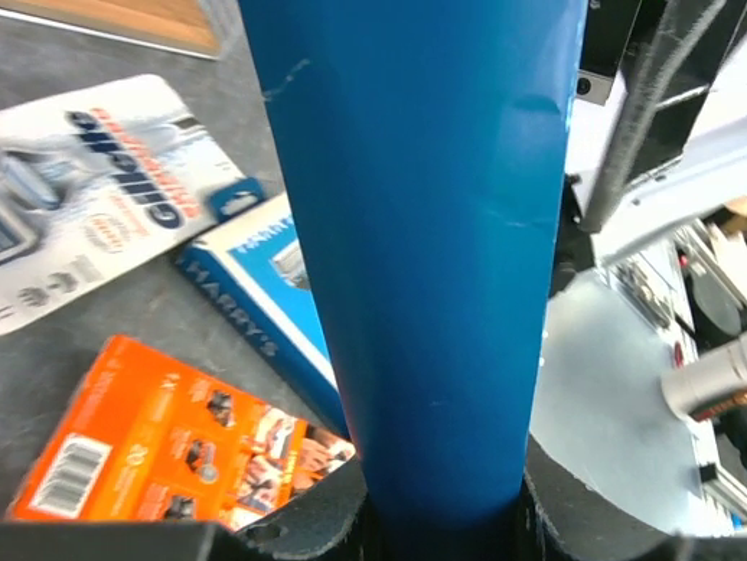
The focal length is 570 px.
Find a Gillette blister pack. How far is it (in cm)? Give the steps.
Pixel: (105, 172)
Edge pixels: (33, 102), (123, 271)
Apparent size = √((123 − 33)² + (271 − 102)²) = 191 px
Real size ≈ 10.8 cm
Depth = focal length × real size / apparent size = 570 × 10.8 / 191 = 32.2 cm
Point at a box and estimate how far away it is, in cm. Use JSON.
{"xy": [156, 443], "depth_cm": 27.8}
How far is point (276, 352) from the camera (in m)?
0.362
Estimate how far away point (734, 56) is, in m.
0.303
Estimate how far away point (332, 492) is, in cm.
8.8
